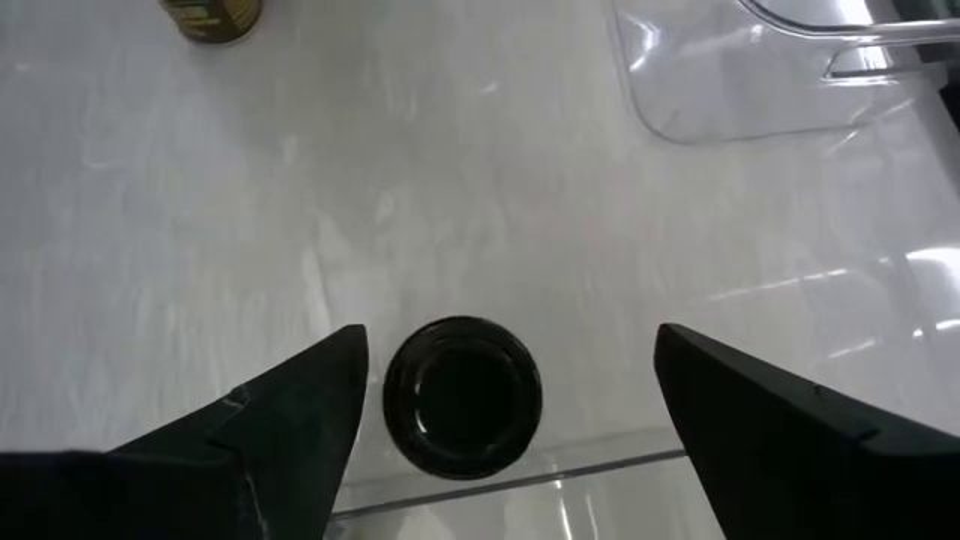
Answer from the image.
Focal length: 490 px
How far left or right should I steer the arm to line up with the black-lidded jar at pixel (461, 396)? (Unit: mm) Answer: Left 15 mm
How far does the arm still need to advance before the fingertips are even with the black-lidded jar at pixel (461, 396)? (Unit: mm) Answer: 20 mm
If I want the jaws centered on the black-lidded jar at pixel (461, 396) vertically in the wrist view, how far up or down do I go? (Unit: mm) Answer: Down 26 mm
